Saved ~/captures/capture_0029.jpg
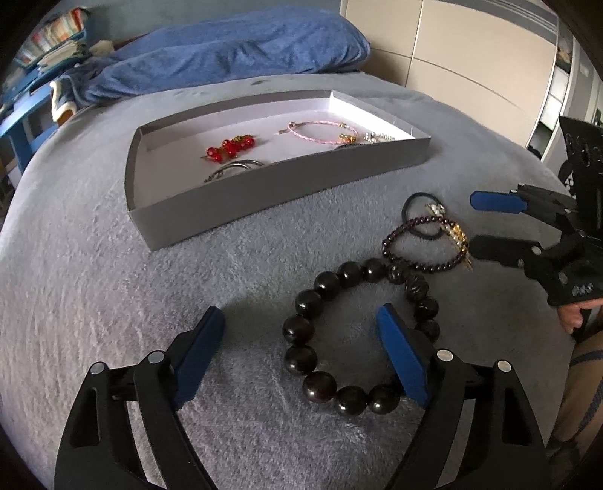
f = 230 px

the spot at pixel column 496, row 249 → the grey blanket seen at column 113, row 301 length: 9.6 inches
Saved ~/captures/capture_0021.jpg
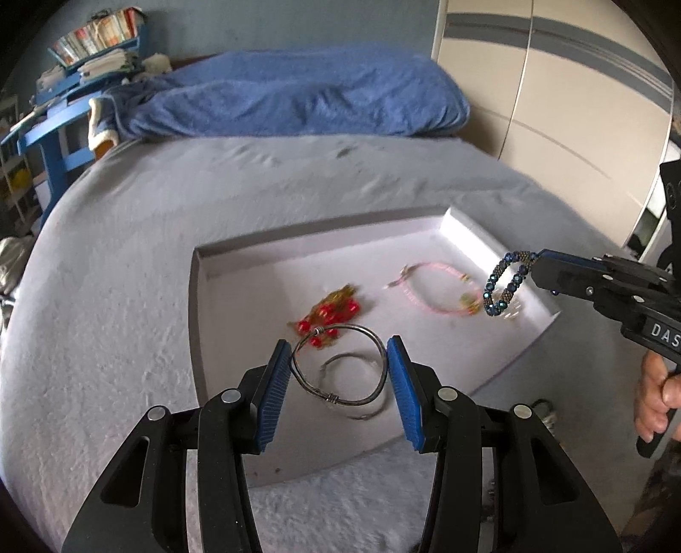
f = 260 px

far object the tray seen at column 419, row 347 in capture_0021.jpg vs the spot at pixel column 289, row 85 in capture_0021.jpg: The spot at pixel column 289, row 85 in capture_0021.jpg
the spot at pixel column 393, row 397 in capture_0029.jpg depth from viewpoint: 3.1 inches
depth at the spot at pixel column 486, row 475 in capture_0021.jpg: 4.6 inches
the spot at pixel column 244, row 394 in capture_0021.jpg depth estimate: 3.1 inches
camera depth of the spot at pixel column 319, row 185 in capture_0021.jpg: 15.6 inches
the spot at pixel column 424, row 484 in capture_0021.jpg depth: 4.7 inches
